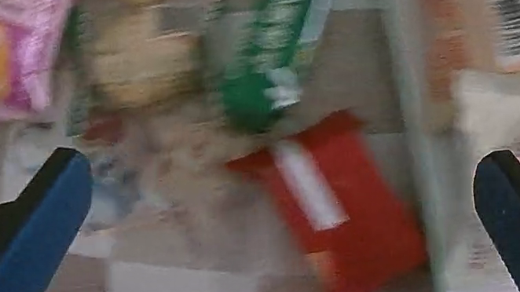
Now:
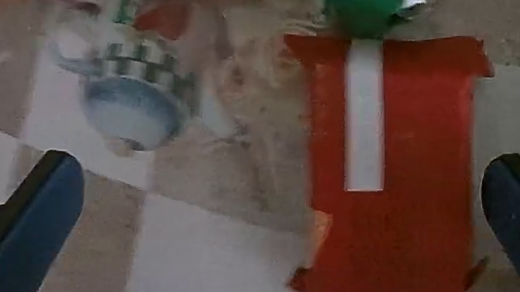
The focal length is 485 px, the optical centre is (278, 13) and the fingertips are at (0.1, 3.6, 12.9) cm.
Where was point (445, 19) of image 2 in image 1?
[308, 110]
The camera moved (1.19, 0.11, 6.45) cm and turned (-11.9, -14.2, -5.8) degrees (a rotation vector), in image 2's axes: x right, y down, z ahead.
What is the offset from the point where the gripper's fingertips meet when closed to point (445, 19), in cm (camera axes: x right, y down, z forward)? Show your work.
Match in image 1: (308, 110)
Lens distortion: too large to triangulate
Estimated depth ≈ 14.2 cm
Right of the camera ≈ 5.1 cm
Down from the camera ≈ 0.2 cm
From the fingertips = (right, down, depth) − fingertips = (5.1, 0.2, 14.2) − (0.1, 3.6, 12.9) = (5.0, -3.4, 1.3) cm
Between the fingers? no
